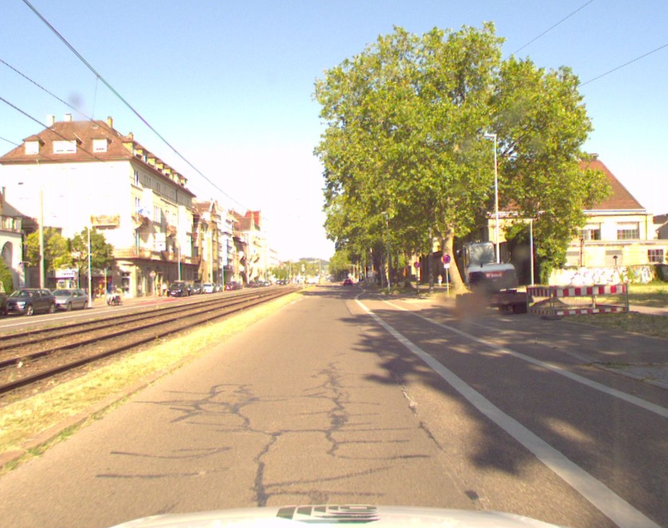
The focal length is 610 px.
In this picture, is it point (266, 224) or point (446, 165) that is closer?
point (446, 165)

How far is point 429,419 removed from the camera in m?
6.60

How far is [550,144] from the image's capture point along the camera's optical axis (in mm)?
33928

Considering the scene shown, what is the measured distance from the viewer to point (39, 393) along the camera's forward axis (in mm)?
7955

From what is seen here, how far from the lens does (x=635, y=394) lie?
27.0 ft

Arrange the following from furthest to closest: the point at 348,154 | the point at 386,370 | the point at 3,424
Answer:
the point at 348,154 → the point at 386,370 → the point at 3,424

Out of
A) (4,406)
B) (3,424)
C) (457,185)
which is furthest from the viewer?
(457,185)

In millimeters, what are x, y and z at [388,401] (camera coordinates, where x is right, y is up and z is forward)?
(676, -1702, 7673)

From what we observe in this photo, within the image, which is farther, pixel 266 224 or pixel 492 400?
pixel 266 224

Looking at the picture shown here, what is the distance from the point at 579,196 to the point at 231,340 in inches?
1363

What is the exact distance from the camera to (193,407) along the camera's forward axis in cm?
724

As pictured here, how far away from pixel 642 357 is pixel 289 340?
7699mm

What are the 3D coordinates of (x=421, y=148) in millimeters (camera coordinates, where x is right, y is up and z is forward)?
(4679, 6142, 33318)

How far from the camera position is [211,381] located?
29.6ft

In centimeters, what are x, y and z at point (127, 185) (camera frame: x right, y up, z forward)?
(-2310, 857, 6777)

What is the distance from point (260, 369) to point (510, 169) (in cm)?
3347

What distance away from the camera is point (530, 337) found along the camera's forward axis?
15.2m

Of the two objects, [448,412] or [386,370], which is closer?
[448,412]

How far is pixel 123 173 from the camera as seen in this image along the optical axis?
67.9m

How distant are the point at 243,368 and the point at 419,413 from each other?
4.45 m

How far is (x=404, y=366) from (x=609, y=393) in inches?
135

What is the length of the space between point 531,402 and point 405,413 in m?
1.74

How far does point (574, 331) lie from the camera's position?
52.7ft
